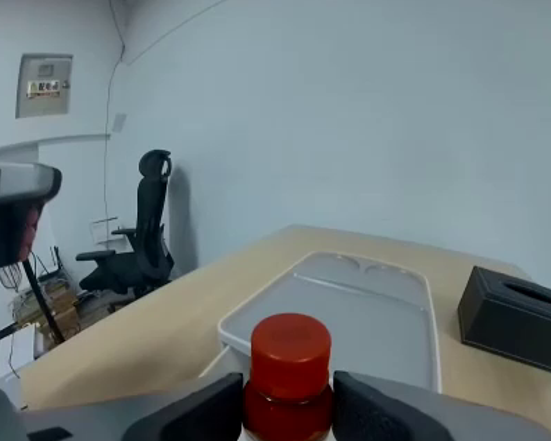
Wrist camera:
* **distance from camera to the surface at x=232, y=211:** 49.2 inches
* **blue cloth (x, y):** not in frame
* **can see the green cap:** nope
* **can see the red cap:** yep
